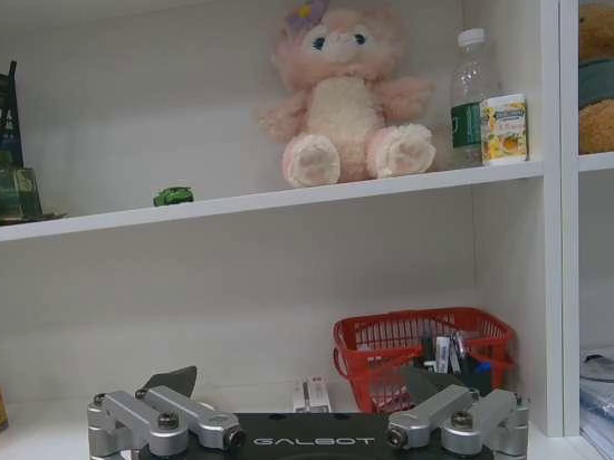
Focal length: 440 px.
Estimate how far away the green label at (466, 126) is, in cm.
58.0
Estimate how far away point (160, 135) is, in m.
0.760
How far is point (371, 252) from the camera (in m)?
0.766
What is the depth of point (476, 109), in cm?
57.0
